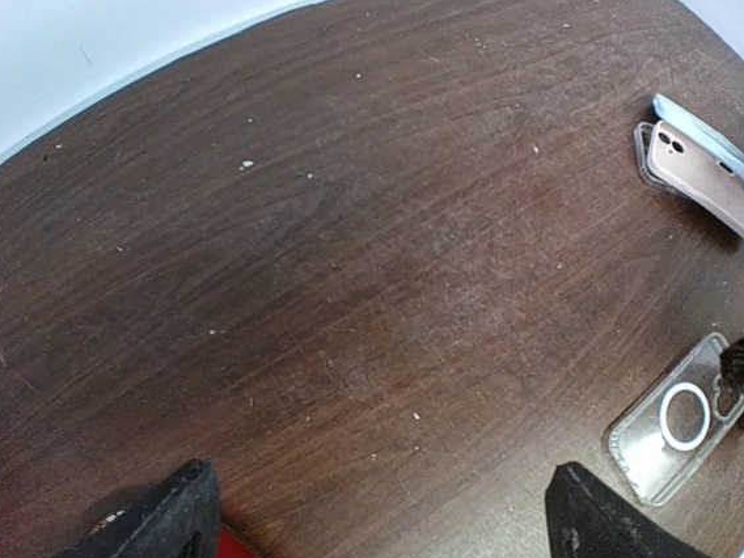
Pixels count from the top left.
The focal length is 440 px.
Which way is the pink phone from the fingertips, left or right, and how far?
292 millimetres right.
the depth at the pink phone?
~362 millimetres.
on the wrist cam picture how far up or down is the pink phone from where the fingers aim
32 millimetres up.
